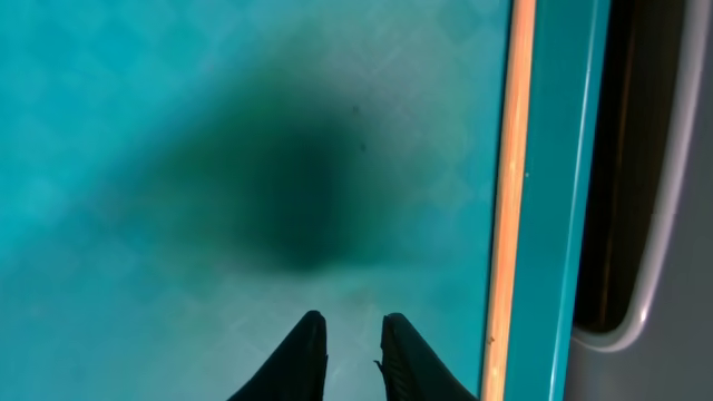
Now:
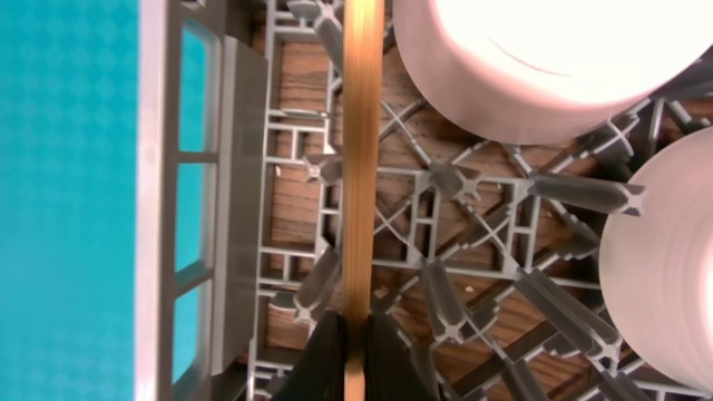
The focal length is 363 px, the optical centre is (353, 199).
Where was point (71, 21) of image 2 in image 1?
out of view
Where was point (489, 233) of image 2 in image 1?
out of view
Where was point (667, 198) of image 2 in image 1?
out of view
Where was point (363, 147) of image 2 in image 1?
moved
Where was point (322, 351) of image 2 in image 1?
on the gripper
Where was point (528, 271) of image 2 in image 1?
out of view
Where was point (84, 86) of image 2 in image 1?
out of view
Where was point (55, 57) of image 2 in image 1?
out of view
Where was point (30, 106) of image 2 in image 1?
out of view
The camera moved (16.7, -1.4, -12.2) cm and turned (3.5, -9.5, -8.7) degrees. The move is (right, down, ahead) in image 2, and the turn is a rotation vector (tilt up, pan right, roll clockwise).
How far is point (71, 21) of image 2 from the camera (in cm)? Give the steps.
Match in image 1: out of view, so can't triangulate
Depth by eye ≈ 22.6 cm
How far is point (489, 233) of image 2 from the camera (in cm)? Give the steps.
Match in image 1: out of view, so can't triangulate
Depth by eye ≈ 18.6 cm
